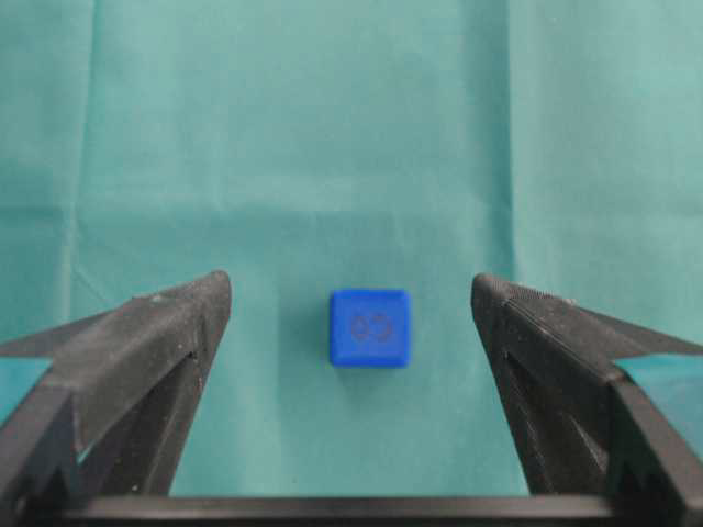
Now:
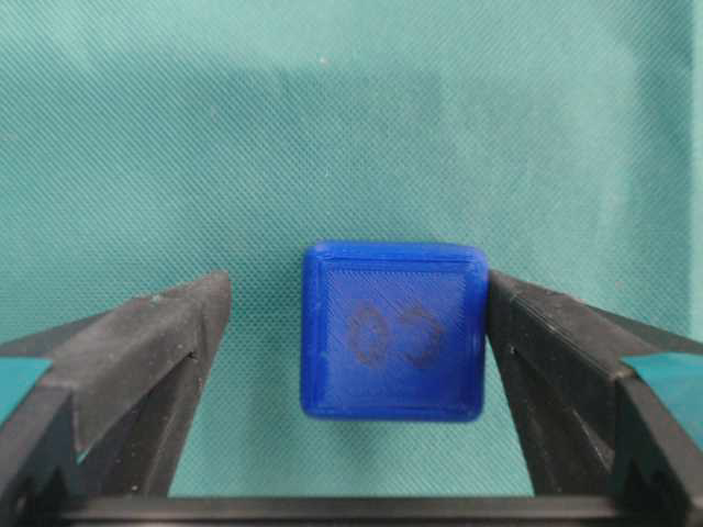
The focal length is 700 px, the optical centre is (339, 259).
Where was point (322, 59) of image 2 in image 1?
[336, 208]
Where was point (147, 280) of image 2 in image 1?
[252, 316]
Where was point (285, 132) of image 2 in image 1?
[319, 243]
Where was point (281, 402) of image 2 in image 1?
[319, 375]
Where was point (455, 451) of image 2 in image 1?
[406, 398]
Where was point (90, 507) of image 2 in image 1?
on the gripper
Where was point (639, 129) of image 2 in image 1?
[489, 238]
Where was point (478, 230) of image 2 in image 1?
[413, 288]
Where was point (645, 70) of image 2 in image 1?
[491, 211]
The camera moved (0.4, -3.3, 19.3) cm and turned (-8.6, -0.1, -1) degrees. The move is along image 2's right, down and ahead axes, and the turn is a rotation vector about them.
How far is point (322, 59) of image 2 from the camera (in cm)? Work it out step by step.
In image 1: (336, 208)
Lens distortion: small
With the camera's turn undone = (336, 208) rotated by (8.6, 0.1, 1) degrees = (339, 100)
Disparity in y = 100 - 59 = 41 px
Pixels from centre = 100 - 259 = -159 px
Depth = (focal length · move down - pixels from centre · move ahead) / disparity = (700 · (-3.3) - (-159) · 19.3) / 41 = (-2310 - (-3068.7)) / 41 = 758.7 / 41 = 18.5 cm
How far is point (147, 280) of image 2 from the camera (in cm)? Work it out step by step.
In image 1: (252, 316)
Lens distortion: small
With the camera's turn undone = (252, 316) rotated by (8.6, 0.1, 1) degrees = (253, 209)
Disparity in x = 253 - 147 = 106 px
Pixels from centre = 253 - 339 = -86 px
Depth = (focal length · move right - pixels from centre · move ahead) / disparity = (700 · 0.4 - (-86) · 19.3) / 106 = (280 - (-1659.8)) / 106 = 1939.8 / 106 = 18.3 cm
